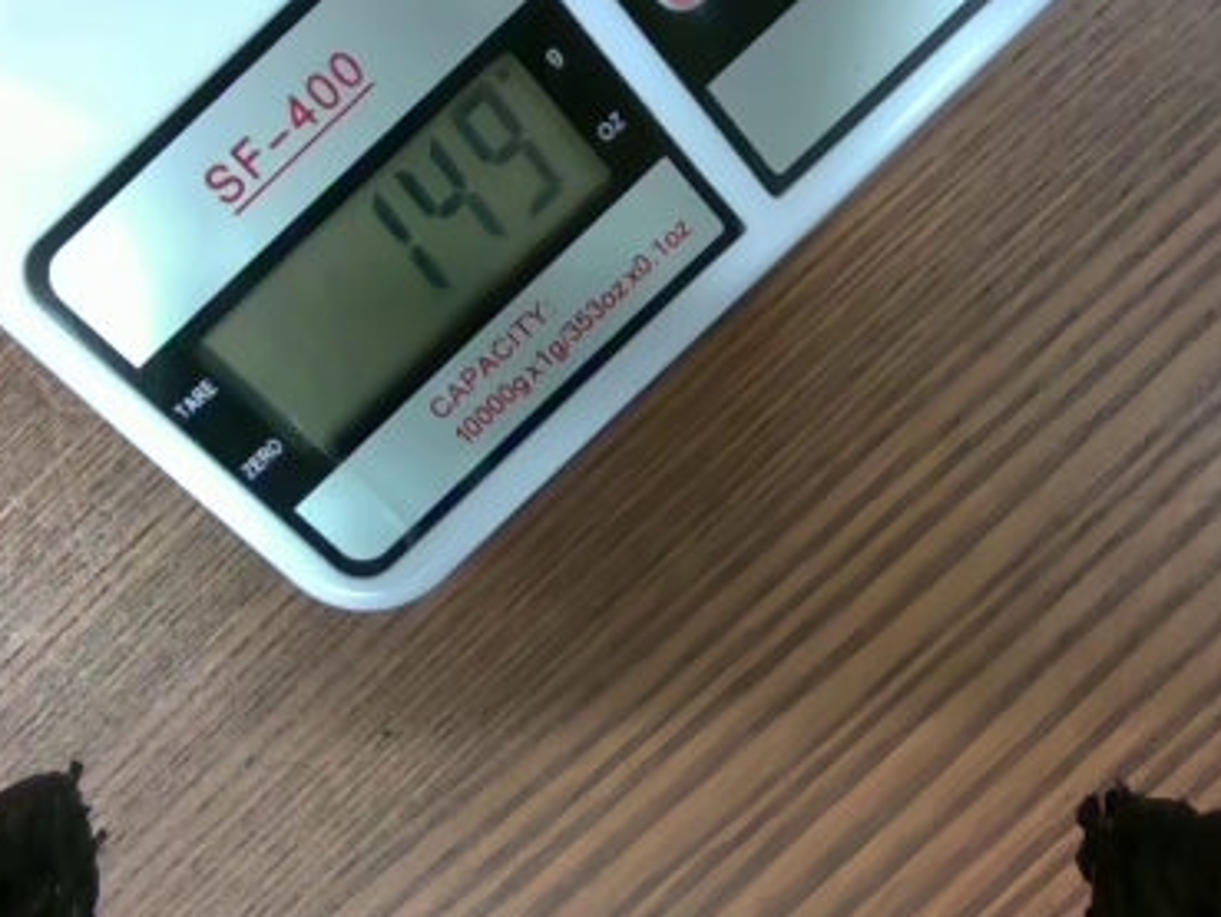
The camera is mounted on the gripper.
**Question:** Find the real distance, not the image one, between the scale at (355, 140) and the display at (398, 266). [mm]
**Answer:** approx. 15 mm

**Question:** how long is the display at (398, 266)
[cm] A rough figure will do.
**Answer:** approx. 5 cm

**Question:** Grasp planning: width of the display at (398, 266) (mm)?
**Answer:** approx. 19 mm

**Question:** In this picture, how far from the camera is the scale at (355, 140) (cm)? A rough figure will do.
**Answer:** approx. 13 cm

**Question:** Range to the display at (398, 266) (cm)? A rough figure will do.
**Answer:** approx. 13 cm

